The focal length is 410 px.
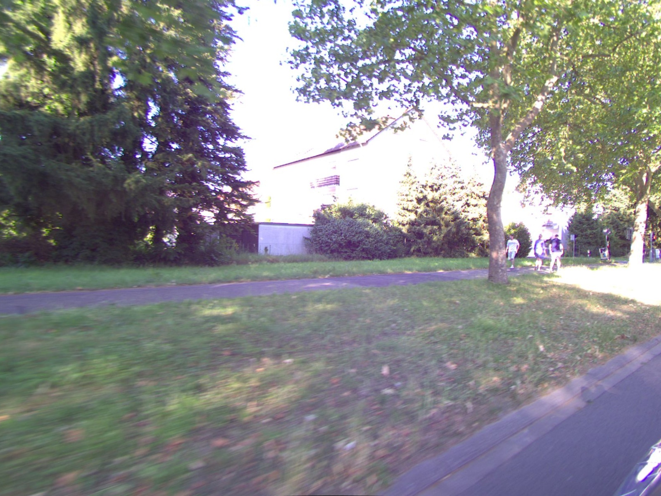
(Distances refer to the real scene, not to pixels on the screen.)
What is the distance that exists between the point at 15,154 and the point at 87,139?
17.8 feet

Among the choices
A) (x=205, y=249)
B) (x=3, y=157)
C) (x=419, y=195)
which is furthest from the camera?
(x=419, y=195)

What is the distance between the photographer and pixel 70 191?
13573 millimetres

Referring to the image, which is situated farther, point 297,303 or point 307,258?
point 307,258

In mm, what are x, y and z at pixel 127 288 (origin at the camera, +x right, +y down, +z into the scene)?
(-4522, 873, 9228)

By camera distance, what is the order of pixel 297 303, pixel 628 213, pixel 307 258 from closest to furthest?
1. pixel 297 303
2. pixel 307 258
3. pixel 628 213

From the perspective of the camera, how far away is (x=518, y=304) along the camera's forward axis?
8596mm

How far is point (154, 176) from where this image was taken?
15248 mm

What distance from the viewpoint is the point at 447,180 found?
3644cm

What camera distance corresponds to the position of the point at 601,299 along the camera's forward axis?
9.74 meters

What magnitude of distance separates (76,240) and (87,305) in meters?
12.0

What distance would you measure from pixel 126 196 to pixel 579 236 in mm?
56357

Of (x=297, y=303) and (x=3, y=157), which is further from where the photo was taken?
(x=3, y=157)

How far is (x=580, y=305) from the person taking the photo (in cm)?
878

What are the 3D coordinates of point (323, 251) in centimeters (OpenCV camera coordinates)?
(-48, 25, 2885)

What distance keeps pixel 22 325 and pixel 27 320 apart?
0.36 m

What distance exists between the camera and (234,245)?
25513 millimetres

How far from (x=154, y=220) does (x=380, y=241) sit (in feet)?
48.7

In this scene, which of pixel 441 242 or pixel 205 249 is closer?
pixel 205 249

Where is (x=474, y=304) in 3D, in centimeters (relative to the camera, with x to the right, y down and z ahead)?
(286, 107, 814)

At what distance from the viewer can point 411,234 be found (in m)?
33.8

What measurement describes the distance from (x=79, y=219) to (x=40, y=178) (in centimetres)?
450

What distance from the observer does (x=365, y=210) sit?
98.2ft
